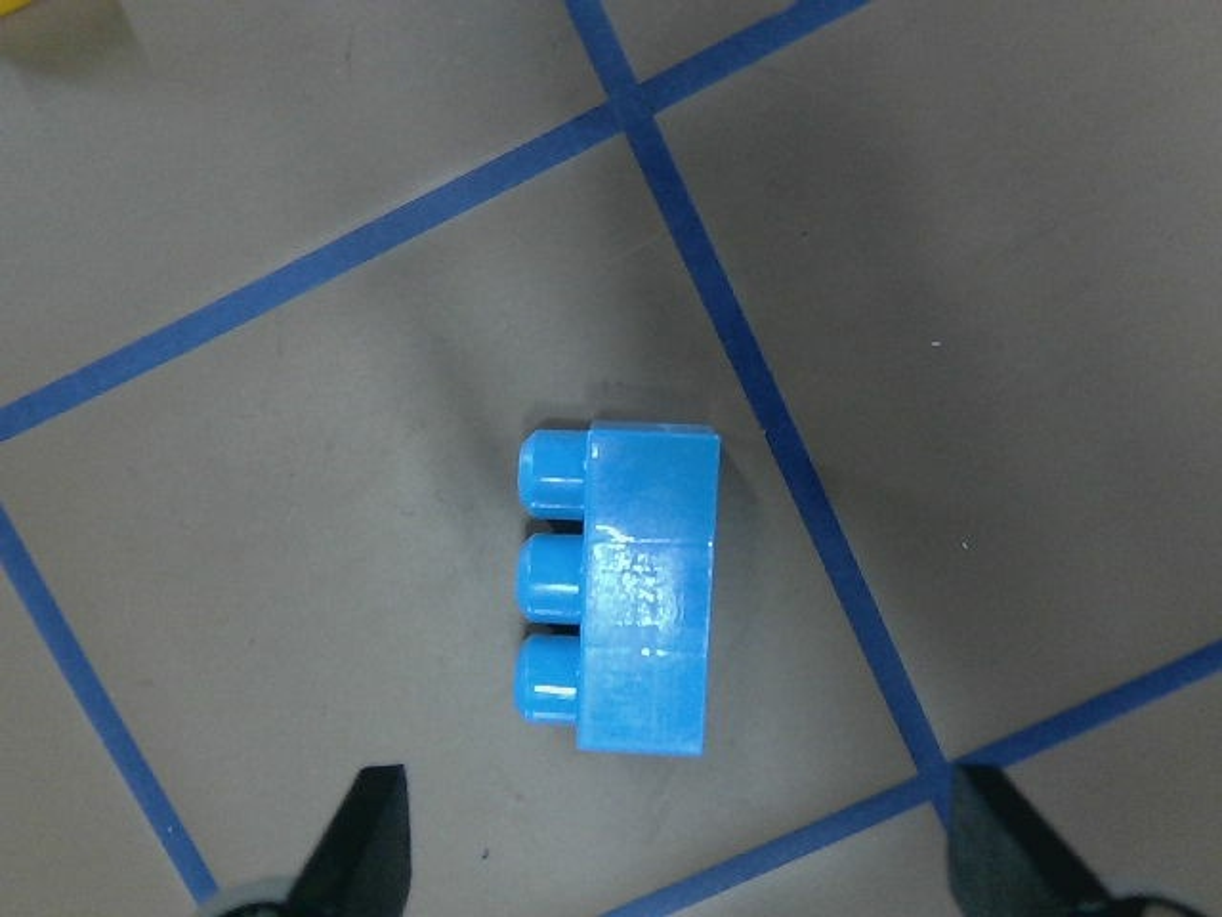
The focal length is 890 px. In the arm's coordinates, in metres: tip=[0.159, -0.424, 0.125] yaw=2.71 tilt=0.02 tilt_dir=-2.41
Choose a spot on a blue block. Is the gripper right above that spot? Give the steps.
Blue block: at (631, 581)
Going straight down, the gripper lands at: (660, 630)
Gap right in the image ≈ -0.008 m
Gap up in the image ≈ 0.015 m
Image right, in the arm's axes = (cos(yaw), sin(yaw)) = (cos(2.71), sin(2.71)) = (-0.908, 0.418)
Image up, in the arm's axes = (-sin(yaw), cos(yaw)) = (-0.418, -0.908)
Move = gap right × image right + gap up × image up = -0.008 × (-0.908, 0.418) + 0.015 × (-0.418, -0.908) = (0.001, -0.017) m
Target = tip + move = (0.159, -0.424) + (0.001, -0.017) = (0.160, -0.441) m
Length of the move = √(0.001² + (-0.017)²) = 0.017 m
Lined up (within 0.02 m)? 0.017 < 0.02, so yes
